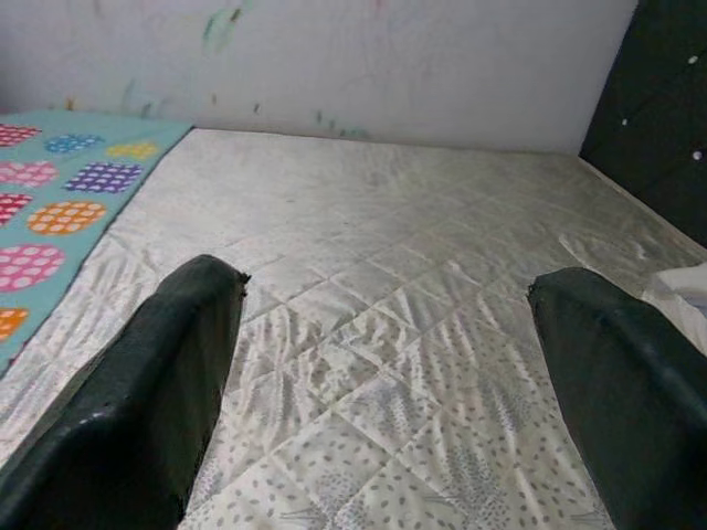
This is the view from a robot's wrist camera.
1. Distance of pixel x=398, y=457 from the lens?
Roughly 0.487 m.
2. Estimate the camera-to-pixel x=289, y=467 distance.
About 0.466 m.
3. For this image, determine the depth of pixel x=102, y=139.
Roughly 1.112 m.
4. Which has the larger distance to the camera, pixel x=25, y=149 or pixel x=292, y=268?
Pixel x=25, y=149.
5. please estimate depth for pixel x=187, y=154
Around 1.110 m.
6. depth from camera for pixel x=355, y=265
I'd estimate 0.785 m.
